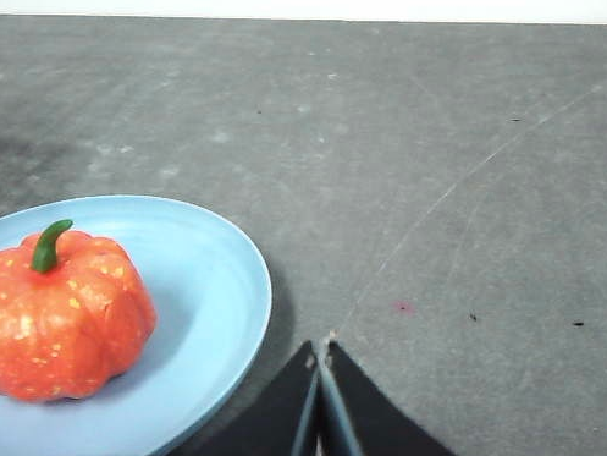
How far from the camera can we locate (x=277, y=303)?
0.986 feet

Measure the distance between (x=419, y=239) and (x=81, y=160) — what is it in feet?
0.878

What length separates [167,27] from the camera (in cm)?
70.6

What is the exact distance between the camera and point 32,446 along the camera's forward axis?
231mm

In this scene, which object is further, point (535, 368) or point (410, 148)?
point (410, 148)

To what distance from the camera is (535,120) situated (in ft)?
1.532

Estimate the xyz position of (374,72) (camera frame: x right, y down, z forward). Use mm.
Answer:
(72, -158, 567)

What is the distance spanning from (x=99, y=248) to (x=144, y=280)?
0.065 m

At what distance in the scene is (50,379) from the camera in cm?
22.3

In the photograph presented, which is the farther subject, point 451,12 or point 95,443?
point 451,12

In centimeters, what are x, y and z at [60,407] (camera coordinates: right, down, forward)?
(-10.8, 8.0, 24.7)

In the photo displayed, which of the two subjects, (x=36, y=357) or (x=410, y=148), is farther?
(x=410, y=148)

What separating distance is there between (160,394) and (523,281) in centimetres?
20.2

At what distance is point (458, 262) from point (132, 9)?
61.9 cm

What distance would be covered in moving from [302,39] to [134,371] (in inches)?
19.53

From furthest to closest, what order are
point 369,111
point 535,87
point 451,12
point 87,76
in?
1. point 451,12
2. point 87,76
3. point 535,87
4. point 369,111

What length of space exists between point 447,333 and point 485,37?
48.5 cm

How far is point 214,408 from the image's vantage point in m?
0.226

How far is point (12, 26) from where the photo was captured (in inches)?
28.55

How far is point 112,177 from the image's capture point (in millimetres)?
413

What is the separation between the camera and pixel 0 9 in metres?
0.778

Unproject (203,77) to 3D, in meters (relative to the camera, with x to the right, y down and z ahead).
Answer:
(-0.101, -0.152, 0.570)

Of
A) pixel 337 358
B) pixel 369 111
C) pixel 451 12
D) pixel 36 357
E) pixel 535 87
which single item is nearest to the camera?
pixel 337 358
